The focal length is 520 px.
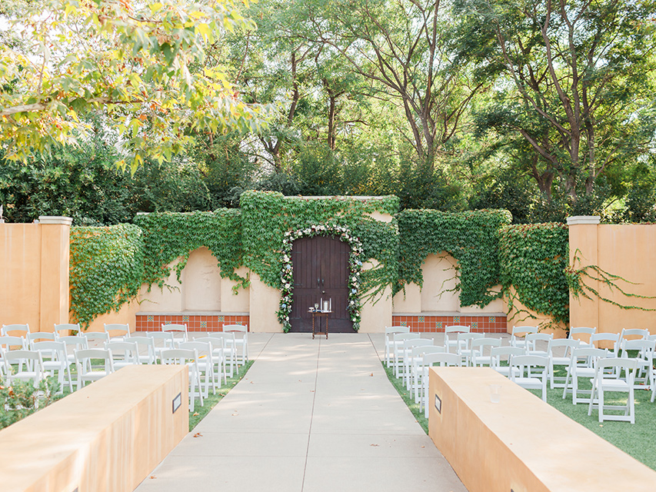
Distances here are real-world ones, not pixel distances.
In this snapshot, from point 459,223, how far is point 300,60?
10612 millimetres

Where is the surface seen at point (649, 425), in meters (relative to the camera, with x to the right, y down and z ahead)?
(3.83, 2.14, 6.15)

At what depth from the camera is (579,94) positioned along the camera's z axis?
59.7ft

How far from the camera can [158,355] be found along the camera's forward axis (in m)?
9.10

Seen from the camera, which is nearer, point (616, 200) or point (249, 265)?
point (249, 265)

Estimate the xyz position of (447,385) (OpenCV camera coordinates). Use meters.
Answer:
(1.13, 1.32, 4.88)

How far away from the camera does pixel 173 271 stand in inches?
590

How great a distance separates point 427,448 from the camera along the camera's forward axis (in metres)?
5.09

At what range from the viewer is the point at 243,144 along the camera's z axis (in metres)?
21.2

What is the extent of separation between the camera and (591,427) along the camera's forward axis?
6.00m

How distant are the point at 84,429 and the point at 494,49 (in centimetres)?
1723

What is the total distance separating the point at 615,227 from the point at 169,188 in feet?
41.9

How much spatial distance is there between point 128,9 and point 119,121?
1852mm

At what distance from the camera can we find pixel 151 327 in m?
14.7

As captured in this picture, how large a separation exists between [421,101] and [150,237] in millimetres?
11276

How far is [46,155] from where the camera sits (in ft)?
48.0

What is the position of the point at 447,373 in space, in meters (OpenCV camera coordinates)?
(1.23, 1.32, 5.33)

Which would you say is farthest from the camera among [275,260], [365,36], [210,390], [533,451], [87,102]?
[365,36]

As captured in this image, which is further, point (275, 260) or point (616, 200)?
point (616, 200)

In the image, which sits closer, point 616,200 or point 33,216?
point 33,216

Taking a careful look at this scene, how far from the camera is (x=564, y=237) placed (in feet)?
40.8

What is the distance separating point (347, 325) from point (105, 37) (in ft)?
31.5

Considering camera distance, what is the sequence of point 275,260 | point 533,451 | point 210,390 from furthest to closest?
point 275,260
point 210,390
point 533,451
